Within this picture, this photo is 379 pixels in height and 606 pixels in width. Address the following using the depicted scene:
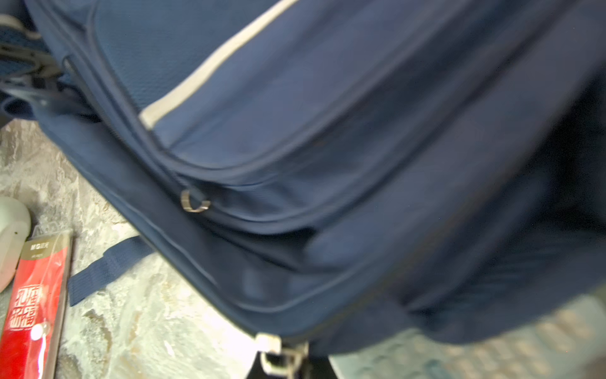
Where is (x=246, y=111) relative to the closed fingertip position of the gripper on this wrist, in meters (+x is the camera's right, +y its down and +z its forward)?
(-0.015, -0.077, -0.013)

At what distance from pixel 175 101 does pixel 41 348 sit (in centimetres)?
25.9

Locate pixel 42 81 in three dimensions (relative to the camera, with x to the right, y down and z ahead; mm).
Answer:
(-166, -66, 142)

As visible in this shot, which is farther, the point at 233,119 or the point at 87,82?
the point at 87,82

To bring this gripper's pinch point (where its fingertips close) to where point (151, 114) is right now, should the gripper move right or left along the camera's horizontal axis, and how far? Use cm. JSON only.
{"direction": "left", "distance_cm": 6.0}

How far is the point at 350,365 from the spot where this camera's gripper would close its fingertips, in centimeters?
5.9

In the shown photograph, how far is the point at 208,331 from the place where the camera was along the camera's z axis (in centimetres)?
15.9

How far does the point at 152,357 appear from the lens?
166mm

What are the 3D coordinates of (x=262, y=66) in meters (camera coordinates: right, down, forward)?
(-0.010, -0.041, 0.079)

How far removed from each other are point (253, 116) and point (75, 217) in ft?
0.88

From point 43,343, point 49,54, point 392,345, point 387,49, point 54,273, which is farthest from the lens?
point 54,273

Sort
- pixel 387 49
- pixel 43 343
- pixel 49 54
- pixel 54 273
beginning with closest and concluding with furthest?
pixel 387 49 → pixel 49 54 → pixel 43 343 → pixel 54 273

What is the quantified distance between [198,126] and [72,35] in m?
0.12

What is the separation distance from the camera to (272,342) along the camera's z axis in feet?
0.21

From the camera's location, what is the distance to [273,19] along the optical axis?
7.9 centimetres

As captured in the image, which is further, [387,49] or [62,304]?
[62,304]

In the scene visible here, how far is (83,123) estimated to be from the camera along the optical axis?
0.12 meters

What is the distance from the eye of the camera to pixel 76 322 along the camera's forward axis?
196mm

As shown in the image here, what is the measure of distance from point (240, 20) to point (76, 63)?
0.371 feet

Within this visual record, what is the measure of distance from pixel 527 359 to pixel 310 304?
106mm

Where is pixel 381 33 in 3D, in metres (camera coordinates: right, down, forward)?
(0.031, -0.047, 0.070)

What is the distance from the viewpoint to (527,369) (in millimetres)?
97

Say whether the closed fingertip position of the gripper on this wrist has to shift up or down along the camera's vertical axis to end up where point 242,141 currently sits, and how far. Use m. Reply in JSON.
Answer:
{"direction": "up", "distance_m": 0.066}

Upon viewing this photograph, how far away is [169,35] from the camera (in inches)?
3.91

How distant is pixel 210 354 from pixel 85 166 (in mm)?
142

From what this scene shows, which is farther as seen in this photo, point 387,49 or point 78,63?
point 78,63

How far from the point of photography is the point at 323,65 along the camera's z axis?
0.243ft
